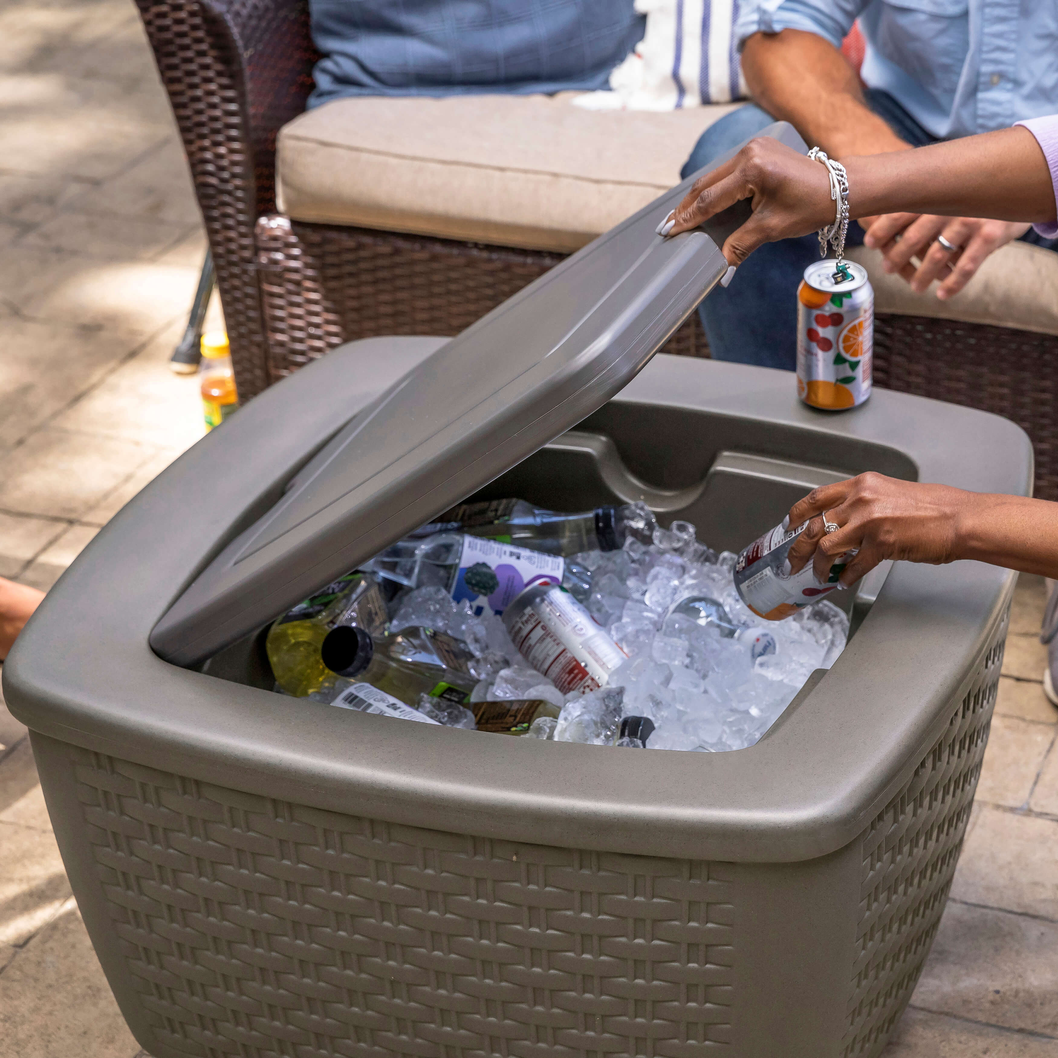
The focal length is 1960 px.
Euclidean the beige seat cushion near (482, 166)–the glass bottle near (548, 525) (centimetres):
71
distance between the point at (891, 529) and the silver beverage can near (561, 639) (centimetres):
29
distant one of the beige seat cushion near (482, 166), the silver bracelet near (840, 207):
beige seat cushion
the glass bottle near (548, 525) vs the plastic cooler lid farther:
glass bottle
the soda can near (834, 335) observed depth (centimetres):
157
